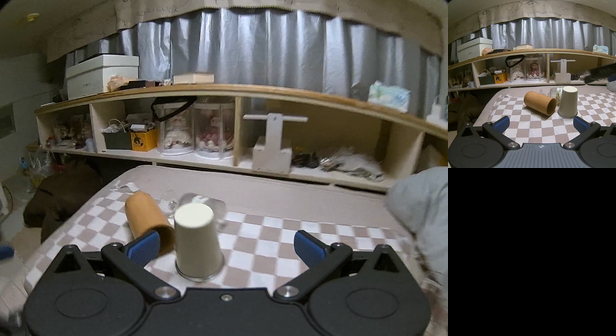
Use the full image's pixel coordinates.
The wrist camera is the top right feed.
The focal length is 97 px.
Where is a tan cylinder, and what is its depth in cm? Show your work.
Position in the image: (540, 102)
Edges: (523, 98), (555, 108)
Apparent span = sqrt((555 - 523)^2 + (108 - 98)^2) = 34 px
Real span: about 13.5 cm
Distance from the camera = focal length * real span / apparent span = 97 * 13.5 / 34 = 38.5 cm
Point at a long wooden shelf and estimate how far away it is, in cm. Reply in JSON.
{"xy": [548, 51], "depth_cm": 69.3}
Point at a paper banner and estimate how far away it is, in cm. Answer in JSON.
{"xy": [548, 12], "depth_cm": 75.8}
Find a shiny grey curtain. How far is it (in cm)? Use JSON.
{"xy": [548, 34], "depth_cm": 91.1}
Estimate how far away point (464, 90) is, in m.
0.81
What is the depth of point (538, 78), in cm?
84.3
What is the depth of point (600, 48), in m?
0.79
